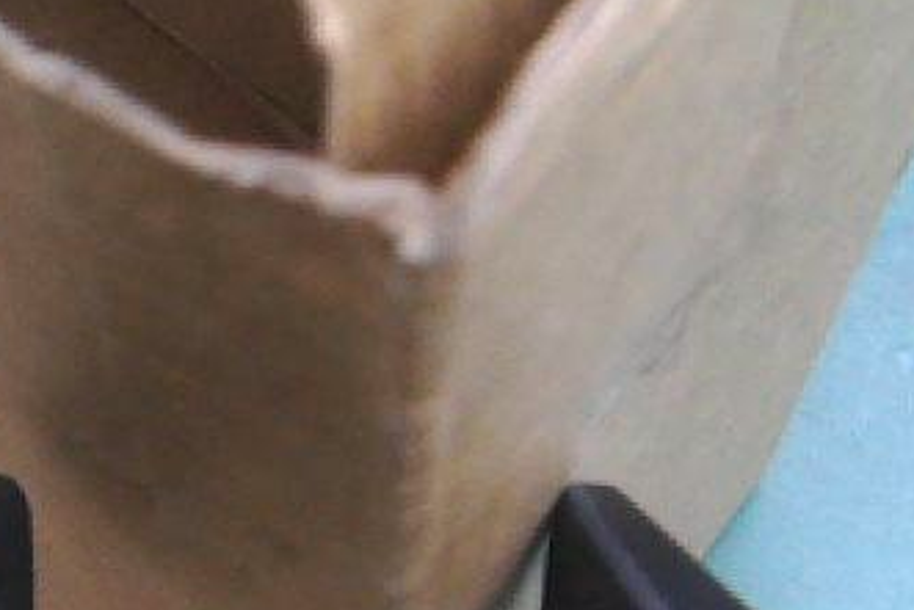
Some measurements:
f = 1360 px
Query: Need the vertical delta between the gripper's pointing axis and the box located at [294, 390] in end-effector coordinates. Measure in cm.
Result: 3.4 cm up.
